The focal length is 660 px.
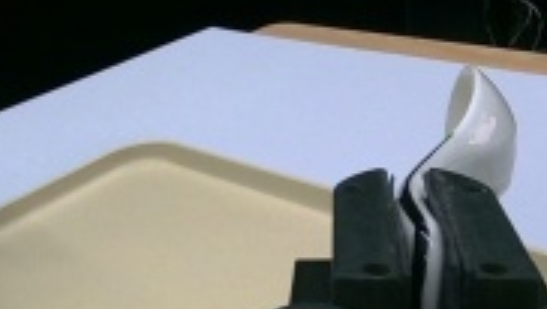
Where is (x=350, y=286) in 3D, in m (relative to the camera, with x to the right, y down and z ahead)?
(0.009, 0.016, 0.077)

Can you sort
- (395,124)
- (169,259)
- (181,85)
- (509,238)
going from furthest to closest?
(181,85) > (395,124) > (169,259) > (509,238)

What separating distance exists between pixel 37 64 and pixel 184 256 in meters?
0.87

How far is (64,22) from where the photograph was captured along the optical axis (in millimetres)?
1137

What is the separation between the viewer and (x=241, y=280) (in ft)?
1.01

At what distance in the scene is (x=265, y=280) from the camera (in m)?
0.30

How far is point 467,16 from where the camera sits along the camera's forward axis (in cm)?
164.6

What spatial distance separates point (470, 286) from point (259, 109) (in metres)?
0.42

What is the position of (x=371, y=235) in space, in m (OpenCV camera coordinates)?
(0.013, 0.011, 0.088)

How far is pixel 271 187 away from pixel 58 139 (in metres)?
0.20

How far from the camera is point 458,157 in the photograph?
138mm

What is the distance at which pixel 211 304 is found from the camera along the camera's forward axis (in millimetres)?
294

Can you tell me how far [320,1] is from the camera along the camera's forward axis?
4.981ft

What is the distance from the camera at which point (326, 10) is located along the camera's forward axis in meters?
1.54

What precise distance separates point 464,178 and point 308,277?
0.04m

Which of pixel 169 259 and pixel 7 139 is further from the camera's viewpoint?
pixel 7 139

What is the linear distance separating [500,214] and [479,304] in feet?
0.07

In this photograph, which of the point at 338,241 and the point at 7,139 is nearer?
the point at 338,241

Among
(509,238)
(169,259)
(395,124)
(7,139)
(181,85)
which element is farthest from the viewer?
(181,85)

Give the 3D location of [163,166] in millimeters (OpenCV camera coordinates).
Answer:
(-68, 8, 425)

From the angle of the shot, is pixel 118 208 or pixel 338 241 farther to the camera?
pixel 118 208

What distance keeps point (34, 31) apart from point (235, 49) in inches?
23.20

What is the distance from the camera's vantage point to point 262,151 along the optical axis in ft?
1.41
